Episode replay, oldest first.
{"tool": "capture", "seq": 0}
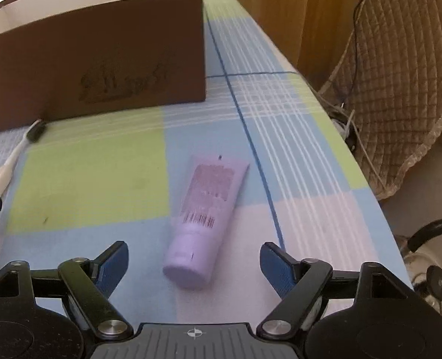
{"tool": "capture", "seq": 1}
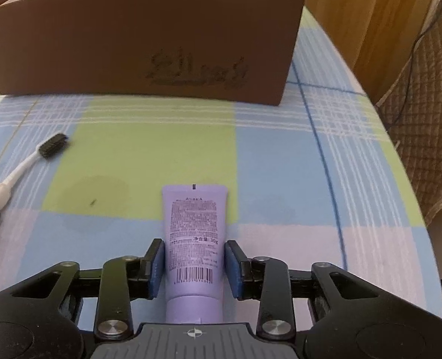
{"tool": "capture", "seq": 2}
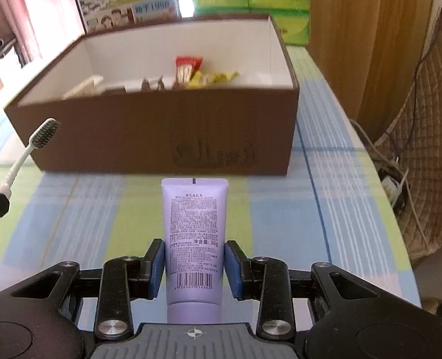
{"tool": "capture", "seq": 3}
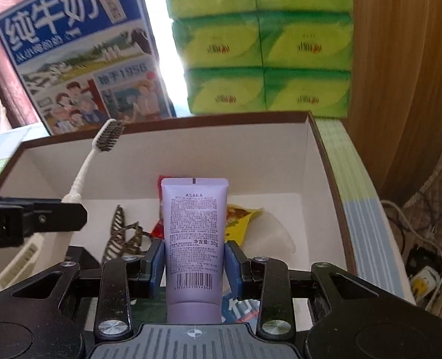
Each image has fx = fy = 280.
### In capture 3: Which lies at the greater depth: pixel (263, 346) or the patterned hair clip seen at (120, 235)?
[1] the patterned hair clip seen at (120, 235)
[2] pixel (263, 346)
[1] the patterned hair clip seen at (120, 235)

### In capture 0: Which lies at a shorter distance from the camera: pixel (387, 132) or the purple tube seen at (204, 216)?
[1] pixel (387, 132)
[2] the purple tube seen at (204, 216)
[2] the purple tube seen at (204, 216)

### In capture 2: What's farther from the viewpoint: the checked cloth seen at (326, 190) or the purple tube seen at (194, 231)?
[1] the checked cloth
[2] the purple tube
[1] the checked cloth

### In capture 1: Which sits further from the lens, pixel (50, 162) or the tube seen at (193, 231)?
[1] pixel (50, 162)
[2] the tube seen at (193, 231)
[1] pixel (50, 162)

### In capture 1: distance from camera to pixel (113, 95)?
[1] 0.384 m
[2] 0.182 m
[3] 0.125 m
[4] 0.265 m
[4] 0.265 m

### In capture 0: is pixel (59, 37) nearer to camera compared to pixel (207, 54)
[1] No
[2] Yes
[2] Yes

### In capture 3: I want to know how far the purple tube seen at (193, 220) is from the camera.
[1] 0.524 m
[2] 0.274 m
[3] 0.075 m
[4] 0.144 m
[4] 0.144 m

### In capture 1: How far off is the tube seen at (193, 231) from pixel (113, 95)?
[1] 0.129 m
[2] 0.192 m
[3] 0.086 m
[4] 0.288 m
[2] 0.192 m

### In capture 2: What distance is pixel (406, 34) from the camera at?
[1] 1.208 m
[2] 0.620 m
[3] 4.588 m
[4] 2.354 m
[2] 0.620 m

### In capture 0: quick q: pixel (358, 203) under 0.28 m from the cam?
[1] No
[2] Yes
[2] Yes

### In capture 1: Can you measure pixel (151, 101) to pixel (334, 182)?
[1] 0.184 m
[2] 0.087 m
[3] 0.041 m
[1] 0.184 m

